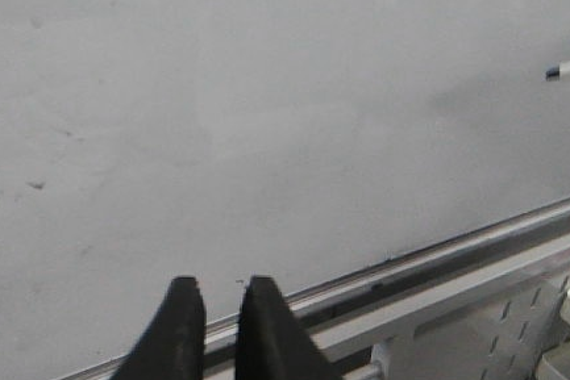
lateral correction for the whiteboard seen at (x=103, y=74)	4.9 centimeters left
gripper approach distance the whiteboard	16.9 centimeters
